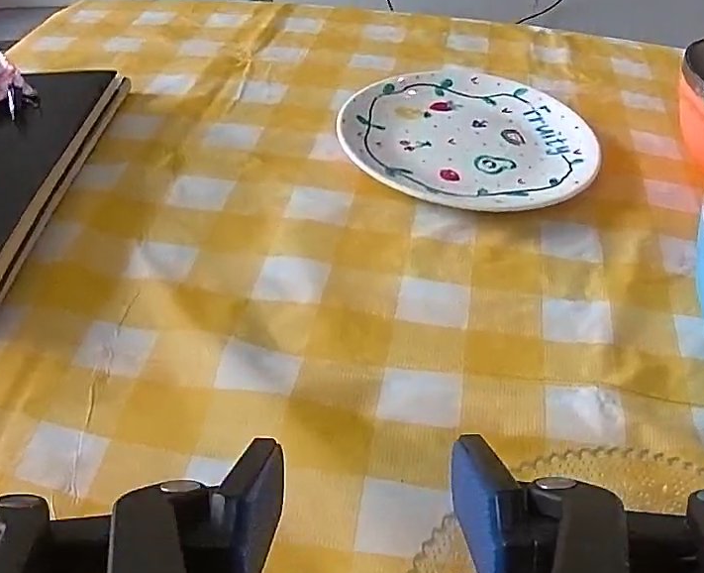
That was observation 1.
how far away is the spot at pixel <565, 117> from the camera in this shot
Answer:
40.9 cm or so.
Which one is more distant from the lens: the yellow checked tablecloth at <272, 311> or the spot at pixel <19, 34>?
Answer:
I think the spot at pixel <19, 34>.
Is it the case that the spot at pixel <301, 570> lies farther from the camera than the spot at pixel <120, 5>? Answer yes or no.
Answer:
No.
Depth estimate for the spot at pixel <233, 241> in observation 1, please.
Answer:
Approximately 33.4 cm.
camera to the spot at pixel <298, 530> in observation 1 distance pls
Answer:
22.8 cm or so.
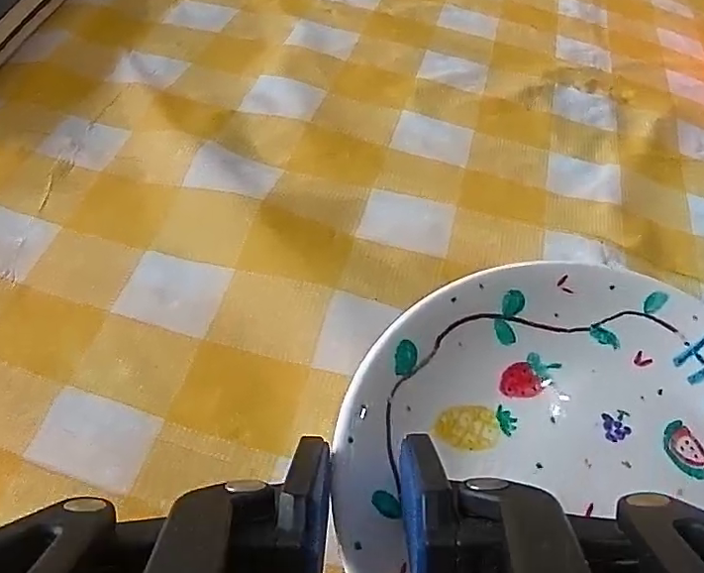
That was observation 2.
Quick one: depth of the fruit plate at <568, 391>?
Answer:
Estimated at 18.7 cm.
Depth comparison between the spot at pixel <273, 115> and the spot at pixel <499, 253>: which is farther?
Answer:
My answer is the spot at pixel <273, 115>.
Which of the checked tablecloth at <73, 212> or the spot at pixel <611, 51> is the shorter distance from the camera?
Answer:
The checked tablecloth at <73, 212> is the nearer one.
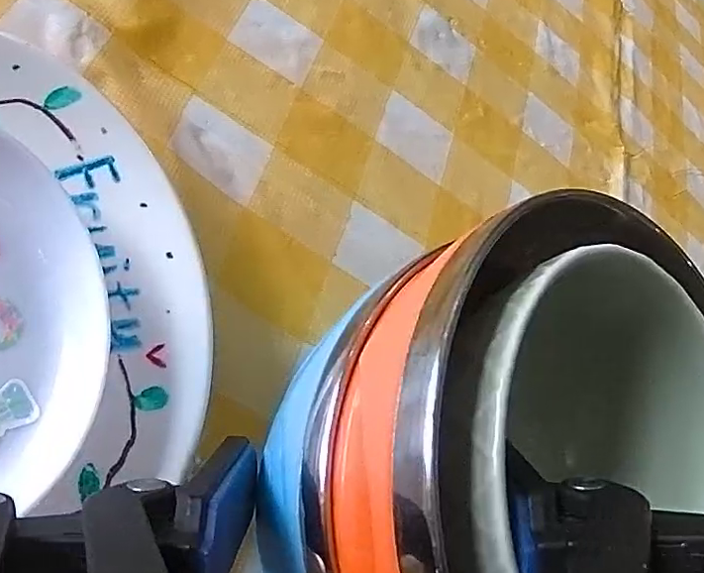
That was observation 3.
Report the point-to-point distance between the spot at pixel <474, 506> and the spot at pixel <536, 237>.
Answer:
Straight line: 5.6 cm.
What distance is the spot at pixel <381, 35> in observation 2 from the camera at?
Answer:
It's 33.3 cm away.
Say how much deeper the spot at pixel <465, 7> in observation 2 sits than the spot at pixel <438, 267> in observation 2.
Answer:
13.2 cm farther.
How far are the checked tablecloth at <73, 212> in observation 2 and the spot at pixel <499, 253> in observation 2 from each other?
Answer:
~14.1 cm
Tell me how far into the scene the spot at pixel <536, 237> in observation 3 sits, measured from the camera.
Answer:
13.7 cm.
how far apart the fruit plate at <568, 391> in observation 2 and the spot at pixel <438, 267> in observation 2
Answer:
Roughly 6.4 cm in a straight line.
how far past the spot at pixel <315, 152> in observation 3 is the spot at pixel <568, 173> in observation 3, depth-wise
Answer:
Roughly 7.7 cm.
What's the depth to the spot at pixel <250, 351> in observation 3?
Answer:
Estimated at 19.9 cm.
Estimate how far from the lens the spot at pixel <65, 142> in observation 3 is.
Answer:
Approximately 16.8 cm.
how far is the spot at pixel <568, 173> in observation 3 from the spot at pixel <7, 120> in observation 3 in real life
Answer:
Estimated: 23.3 cm.
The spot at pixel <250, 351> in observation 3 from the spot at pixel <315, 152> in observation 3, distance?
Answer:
I get 7.2 cm.
